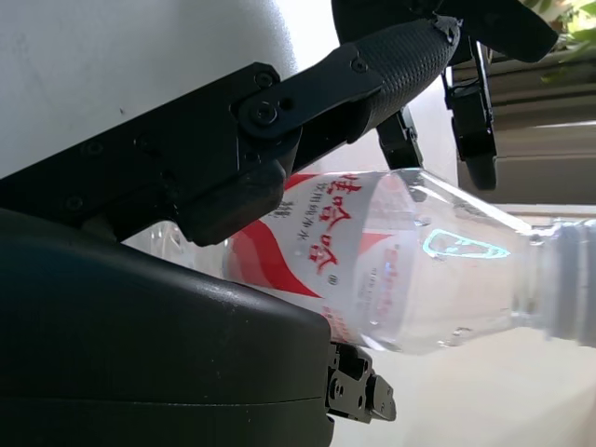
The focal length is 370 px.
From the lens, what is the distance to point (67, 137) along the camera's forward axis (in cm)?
14.9

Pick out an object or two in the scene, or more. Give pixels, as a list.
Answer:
- bottle [409,270]
